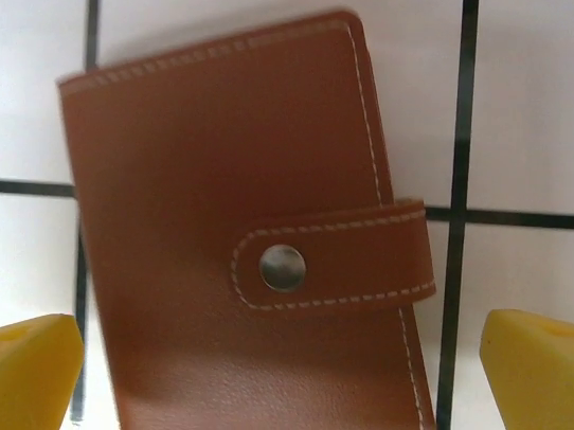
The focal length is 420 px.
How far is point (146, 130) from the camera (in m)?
0.10
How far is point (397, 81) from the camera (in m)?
0.11
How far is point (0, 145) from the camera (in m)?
0.12
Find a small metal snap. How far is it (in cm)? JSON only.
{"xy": [282, 263], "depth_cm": 9.0}
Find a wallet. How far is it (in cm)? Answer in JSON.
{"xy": [261, 263], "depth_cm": 9.1}
